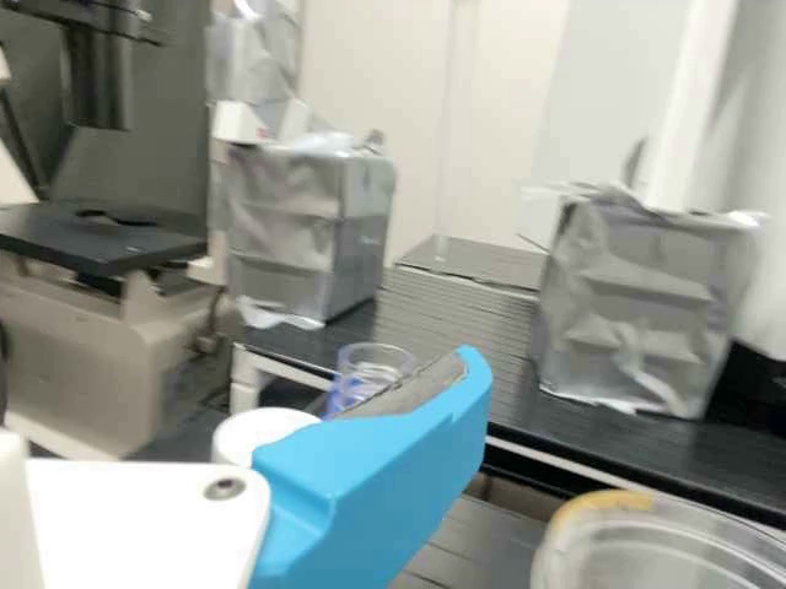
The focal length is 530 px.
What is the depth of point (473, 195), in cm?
110.3
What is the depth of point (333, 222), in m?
0.35
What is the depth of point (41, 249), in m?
0.37
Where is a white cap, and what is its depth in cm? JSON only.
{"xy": [249, 430], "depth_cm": 18.6}
